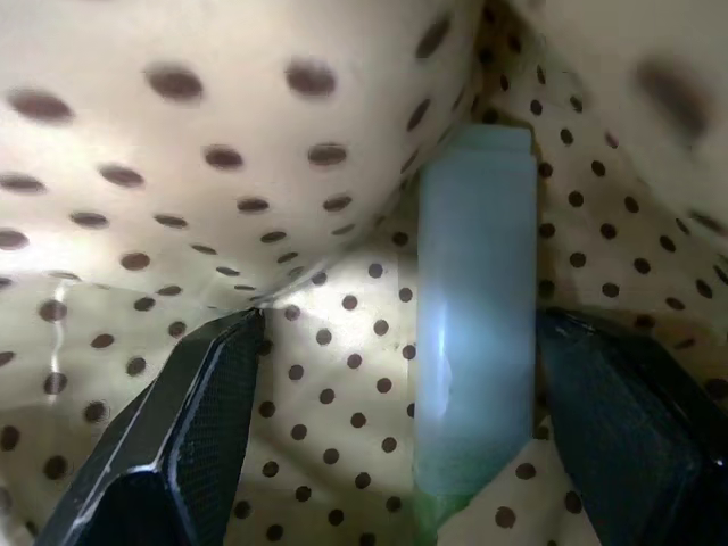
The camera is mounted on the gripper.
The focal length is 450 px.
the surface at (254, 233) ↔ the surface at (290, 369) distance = 38 millimeters
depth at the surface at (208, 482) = 67 millimeters
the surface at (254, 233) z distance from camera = 76 millimeters
